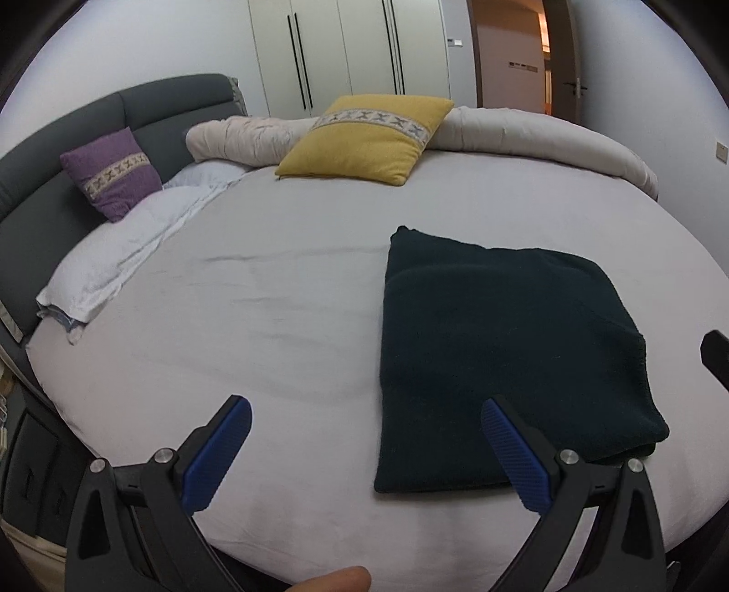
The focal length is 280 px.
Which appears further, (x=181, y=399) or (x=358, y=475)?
(x=181, y=399)

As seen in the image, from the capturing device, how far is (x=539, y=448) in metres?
0.067

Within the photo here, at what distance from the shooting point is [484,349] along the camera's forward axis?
0.612ft

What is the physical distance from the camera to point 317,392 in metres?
0.224

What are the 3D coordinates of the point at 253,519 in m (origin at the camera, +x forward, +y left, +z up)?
(0.149, 0.080, -0.148)

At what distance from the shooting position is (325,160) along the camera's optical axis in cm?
61.2

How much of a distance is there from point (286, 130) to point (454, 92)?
164.3cm

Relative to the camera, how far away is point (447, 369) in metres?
0.181

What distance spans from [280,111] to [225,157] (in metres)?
1.402

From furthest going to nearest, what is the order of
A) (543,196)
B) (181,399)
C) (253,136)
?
(253,136), (543,196), (181,399)

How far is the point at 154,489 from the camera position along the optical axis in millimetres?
51

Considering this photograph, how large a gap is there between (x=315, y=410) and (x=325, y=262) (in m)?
0.206

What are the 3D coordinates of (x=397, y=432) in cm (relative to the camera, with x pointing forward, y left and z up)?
(16.3, -2.0, -7.4)

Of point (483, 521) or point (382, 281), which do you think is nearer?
point (483, 521)

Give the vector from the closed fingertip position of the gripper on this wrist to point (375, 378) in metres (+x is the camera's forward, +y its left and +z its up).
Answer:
(0.097, -0.009, -0.019)

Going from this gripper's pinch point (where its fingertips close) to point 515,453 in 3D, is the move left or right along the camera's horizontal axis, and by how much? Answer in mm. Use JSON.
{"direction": "right", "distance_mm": 50}

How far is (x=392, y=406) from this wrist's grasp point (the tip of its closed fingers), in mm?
55

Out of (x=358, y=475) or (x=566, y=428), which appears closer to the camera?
(x=566, y=428)

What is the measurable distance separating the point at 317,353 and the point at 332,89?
7.249 ft

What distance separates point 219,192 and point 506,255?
2.839 ft

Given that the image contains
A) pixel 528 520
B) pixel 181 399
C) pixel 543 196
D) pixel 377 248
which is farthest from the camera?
pixel 543 196

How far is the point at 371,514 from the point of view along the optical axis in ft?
0.491

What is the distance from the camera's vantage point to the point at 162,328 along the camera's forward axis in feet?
1.024

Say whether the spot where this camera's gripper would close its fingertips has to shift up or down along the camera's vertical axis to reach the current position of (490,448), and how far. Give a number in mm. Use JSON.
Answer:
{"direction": "down", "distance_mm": 45}

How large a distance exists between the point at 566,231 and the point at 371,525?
0.477m

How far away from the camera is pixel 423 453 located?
0.492 feet

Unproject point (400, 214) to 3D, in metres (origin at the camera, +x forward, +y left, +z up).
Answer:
(0.437, -0.059, 0.163)
